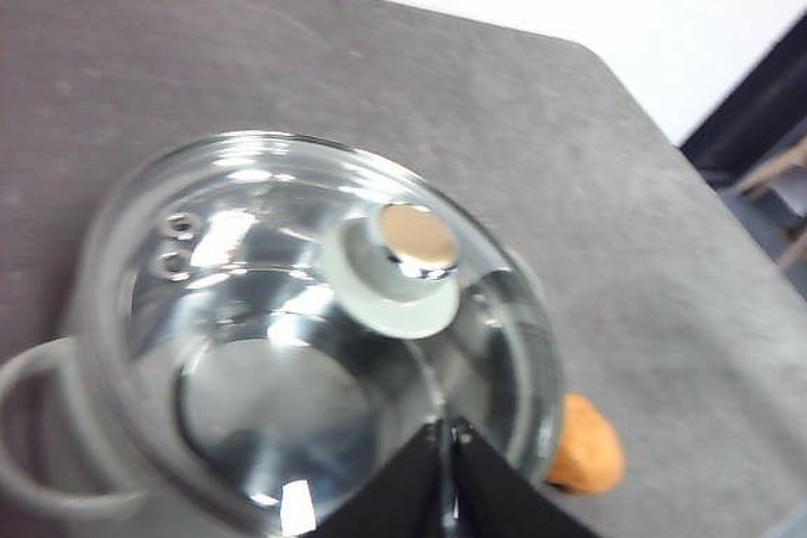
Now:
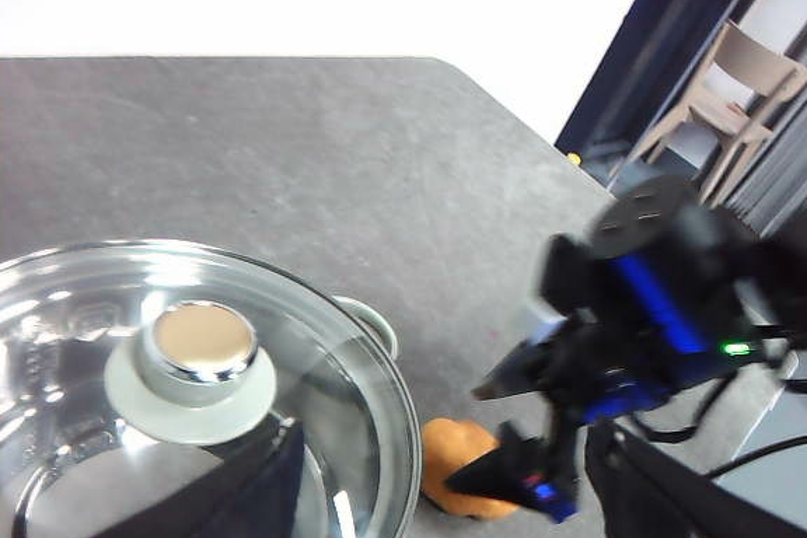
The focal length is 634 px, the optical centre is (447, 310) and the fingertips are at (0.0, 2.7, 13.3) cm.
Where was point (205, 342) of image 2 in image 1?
[418, 239]
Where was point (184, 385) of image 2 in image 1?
[389, 274]
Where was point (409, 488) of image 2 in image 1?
[545, 433]
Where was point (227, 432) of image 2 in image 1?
[407, 329]
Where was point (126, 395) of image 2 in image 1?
[334, 272]
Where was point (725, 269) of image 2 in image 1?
out of view
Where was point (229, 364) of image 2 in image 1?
[432, 266]
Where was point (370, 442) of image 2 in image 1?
[502, 383]
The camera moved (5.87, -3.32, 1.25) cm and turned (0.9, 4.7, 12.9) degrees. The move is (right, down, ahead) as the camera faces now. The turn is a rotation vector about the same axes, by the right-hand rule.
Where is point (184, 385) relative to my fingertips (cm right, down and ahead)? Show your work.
In image 1: (389, 274)
Lens distortion: small
Without the rotation = (389, 274) rotated by (-0.9, -4.7, -12.9) degrees = (331, 303)
Parallax in x = 331 - 184 = 147 px
Pixels from centre = 331 - 447 = -116 px
Depth = (focal length · move right - pixels from centre · move ahead) / parallax = (634 · 5.87 - (-116) · 1.25) / 147 = (3721.58 - (-145)) / 147 = 3866.58 / 147 = 26.3 cm
Right of the camera = (x - centre x) · depth / focal length = (184 - 447) · 26.3 / 634 = -10.9 cm
Down from the camera = (y - centre y) · depth / focal length = (385 - 310) · 26.3 / 634 = 3.1 cm
Offset = (right, down, depth) - fingertips = (-10.9, 3.1, 26.3) - (0.0, 2.7, 13.3) = (-10.9, 0.4, 13.0) cm
Between the fingers? no
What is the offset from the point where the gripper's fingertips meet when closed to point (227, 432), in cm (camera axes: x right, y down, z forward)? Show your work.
In image 1: (407, 329)
Lens distortion: small
Without the rotation = (407, 329) rotated by (-0.9, -4.7, -12.9) degrees = (361, 353)
Parallax in x = 361 - 227 = 134 px
Pixels from centre = 361 - 447 = -86 px
Depth = (focal length · move right - pixels from centre · move ahead) / parallax = (634 · 5.87 - (-86) · 1.25) / 134 = (3721.58 - (-107.5)) / 134 = 3829.08 / 134 = 28.6 cm
Right of the camera = (x - centre x) · depth / focal length = (227 - 447) · 28.6 / 634 = -9.9 cm
Down from the camera = (y - centre y) · depth / focal length = (432 - 310) · 28.6 / 634 = 5.5 cm
Offset = (right, down, depth) - fingertips = (-9.9, 5.5, 28.6) - (0.0, 2.7, 13.3) = (-9.9, 2.8, 15.3) cm
Between the fingers? no
